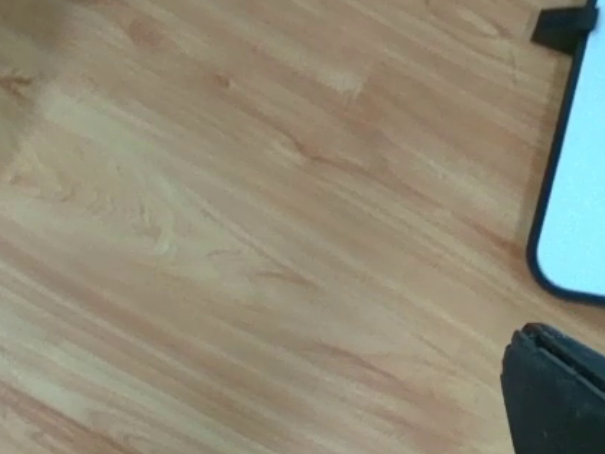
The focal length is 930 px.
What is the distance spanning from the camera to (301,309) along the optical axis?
1.569 feet

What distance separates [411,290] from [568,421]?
1.196 feet

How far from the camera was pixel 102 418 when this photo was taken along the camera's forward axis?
0.456m

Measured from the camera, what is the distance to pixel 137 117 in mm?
490

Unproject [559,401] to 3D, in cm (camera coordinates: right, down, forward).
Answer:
(3.4, 2.3, 12.7)

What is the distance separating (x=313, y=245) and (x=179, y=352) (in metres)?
0.088

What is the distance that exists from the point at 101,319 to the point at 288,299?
0.096m

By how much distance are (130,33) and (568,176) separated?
0.241m

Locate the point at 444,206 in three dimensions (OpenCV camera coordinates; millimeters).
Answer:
(74, -11, 498)

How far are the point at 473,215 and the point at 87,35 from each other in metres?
0.228

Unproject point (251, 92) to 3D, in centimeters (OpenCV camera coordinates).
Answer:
(-2.8, -7.2, 49.9)

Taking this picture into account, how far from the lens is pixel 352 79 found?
1.664 ft

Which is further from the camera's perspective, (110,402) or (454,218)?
(454,218)

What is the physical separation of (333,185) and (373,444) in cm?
13.5

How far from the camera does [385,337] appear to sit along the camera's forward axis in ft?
1.575

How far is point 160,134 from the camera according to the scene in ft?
1.606

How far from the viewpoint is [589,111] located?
0.482 metres

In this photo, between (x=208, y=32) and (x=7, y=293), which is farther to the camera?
(x=208, y=32)

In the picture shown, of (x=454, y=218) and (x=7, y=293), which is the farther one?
(x=454, y=218)

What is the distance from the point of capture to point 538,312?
492 mm

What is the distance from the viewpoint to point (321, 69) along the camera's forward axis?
0.506m
